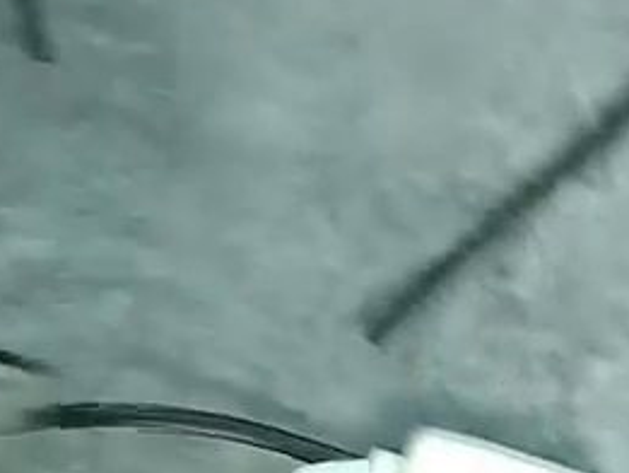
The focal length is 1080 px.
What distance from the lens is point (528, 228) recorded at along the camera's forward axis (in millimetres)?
248

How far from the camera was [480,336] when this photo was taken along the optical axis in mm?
248

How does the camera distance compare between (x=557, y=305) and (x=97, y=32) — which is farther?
(x=97, y=32)

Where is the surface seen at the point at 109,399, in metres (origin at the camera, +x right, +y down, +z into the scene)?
(-0.048, 0.039, 0.263)

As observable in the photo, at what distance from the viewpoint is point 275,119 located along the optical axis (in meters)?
0.26

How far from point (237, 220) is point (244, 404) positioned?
0.04m

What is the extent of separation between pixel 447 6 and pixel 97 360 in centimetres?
11.6

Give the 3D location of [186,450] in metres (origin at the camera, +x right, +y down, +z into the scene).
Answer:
(-0.031, 0.051, 0.260)

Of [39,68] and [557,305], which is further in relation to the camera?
[39,68]

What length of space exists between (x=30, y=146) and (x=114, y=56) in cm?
2.9

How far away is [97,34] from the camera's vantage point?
266 millimetres

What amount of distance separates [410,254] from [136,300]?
6.6 cm

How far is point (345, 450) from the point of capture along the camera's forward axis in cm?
25.3

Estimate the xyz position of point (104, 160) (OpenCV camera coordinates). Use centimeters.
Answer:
(-4.8, -1.7, 26.4)

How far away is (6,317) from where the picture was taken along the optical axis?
266 mm

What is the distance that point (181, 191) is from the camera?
0.857 feet

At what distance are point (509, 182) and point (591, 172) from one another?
19mm

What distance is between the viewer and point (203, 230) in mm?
260

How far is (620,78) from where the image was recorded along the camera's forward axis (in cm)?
24.7

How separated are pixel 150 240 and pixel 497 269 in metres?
0.08
